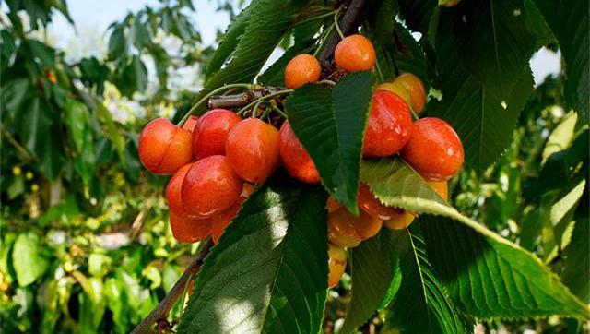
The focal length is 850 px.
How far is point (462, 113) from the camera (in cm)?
40.0
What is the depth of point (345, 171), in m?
0.254
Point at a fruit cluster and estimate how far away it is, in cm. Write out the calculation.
Pixel: (264, 149)
Edge pixels: (150, 171), (454, 132)
Size in pixels = √((454 - 150)² + (171 - 132)²) = 306 px
Actual size ≈ 10.6 cm
Distance = focal length × actual size / size in pixels = 850 × 10.6 / 306 = 29.4 cm
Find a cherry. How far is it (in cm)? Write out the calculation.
Pixel: (386, 125)
Edge pixels: (380, 156), (394, 93)
Size in pixels = √((394 - 380)² + (156 - 93)²) = 65 px
Actual size ≈ 2.1 cm
Distance = focal length × actual size / size in pixels = 850 × 2.1 / 65 = 27.5 cm
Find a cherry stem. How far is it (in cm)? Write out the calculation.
Pixel: (213, 93)
Edge pixels: (176, 125), (257, 85)
Size in pixels = √((257 - 176)² + (125 - 85)²) = 90 px
Actual size ≈ 3.7 cm
Distance = focal length × actual size / size in pixels = 850 × 3.7 / 90 = 34.9 cm
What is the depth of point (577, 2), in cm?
28.6
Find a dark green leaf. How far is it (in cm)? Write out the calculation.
Pixel: (333, 131)
Edge pixels: (329, 89), (349, 210)
Size in pixels = √((349 - 329)² + (210 - 89)²) = 123 px
Actual size ≈ 3.9 cm
Distance = focal length × actual size / size in pixels = 850 × 3.9 / 123 = 27.0 cm
